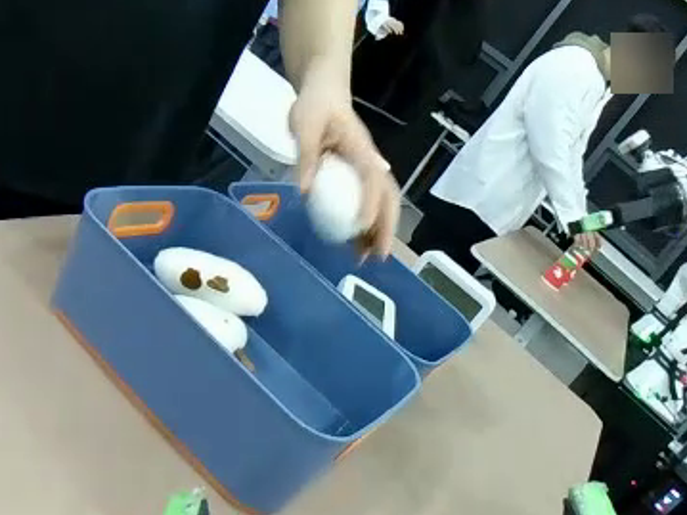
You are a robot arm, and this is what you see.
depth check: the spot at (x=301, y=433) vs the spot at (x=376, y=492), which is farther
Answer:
the spot at (x=376, y=492)
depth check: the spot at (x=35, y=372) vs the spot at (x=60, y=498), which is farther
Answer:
the spot at (x=35, y=372)
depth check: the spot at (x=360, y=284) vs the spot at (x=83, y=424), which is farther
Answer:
the spot at (x=360, y=284)
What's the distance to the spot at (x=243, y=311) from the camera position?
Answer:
approx. 583 millimeters
